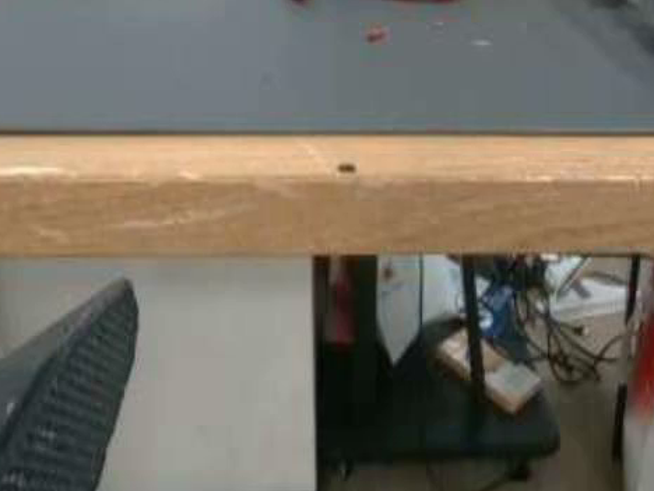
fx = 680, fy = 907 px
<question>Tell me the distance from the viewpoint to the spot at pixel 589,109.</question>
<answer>26.7 cm</answer>
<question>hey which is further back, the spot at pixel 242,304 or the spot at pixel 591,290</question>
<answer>the spot at pixel 591,290</answer>
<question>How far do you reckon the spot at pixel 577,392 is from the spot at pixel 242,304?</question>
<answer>77.6 cm</answer>
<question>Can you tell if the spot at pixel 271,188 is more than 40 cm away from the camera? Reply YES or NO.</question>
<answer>NO</answer>
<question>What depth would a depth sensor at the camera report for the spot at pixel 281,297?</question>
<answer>101.5 cm</answer>
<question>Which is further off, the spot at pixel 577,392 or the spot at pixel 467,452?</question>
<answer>the spot at pixel 577,392</answer>
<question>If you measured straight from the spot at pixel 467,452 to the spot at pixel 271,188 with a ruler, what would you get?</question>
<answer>104.5 cm</answer>
